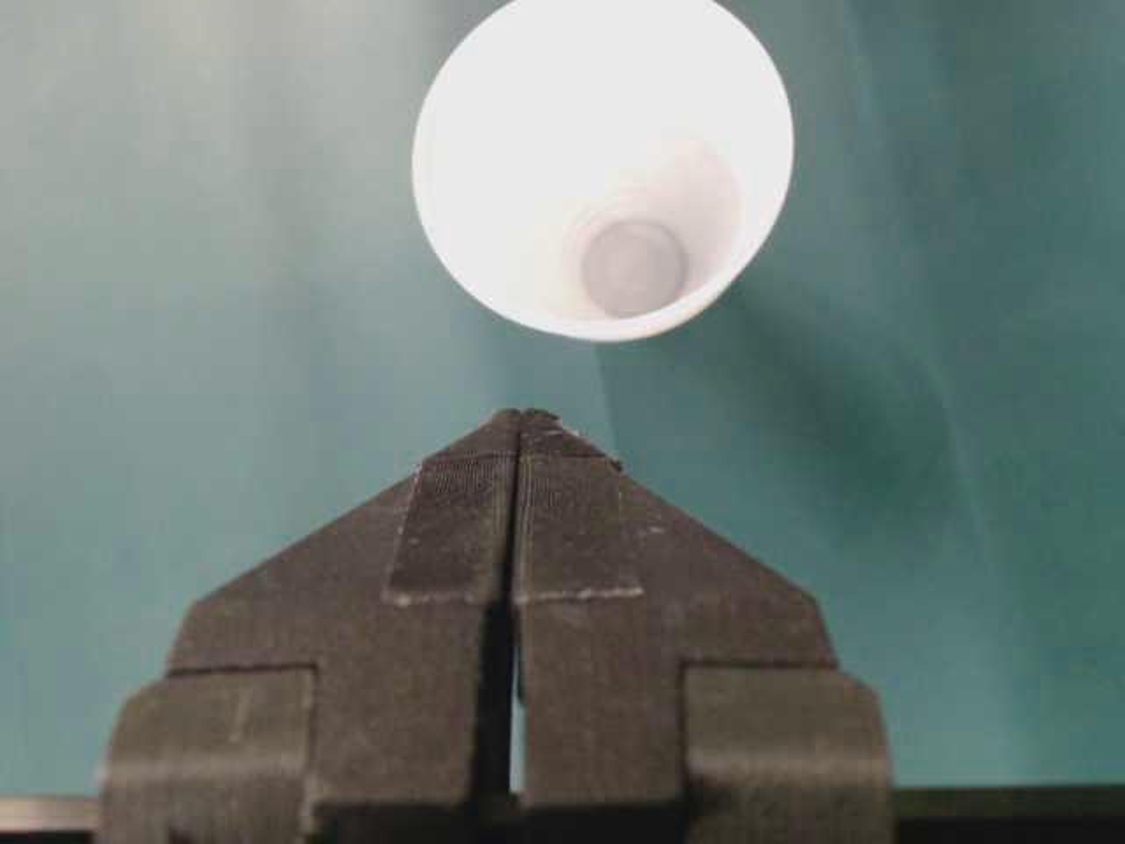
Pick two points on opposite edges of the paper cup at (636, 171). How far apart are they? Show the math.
Real span ≈ 7.7 cm
Edges: (412, 171), (791, 171)
Apparent span = 791 − 412 = 379 px
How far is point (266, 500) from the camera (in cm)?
31.4
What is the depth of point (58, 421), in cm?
32.9
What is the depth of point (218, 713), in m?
0.085
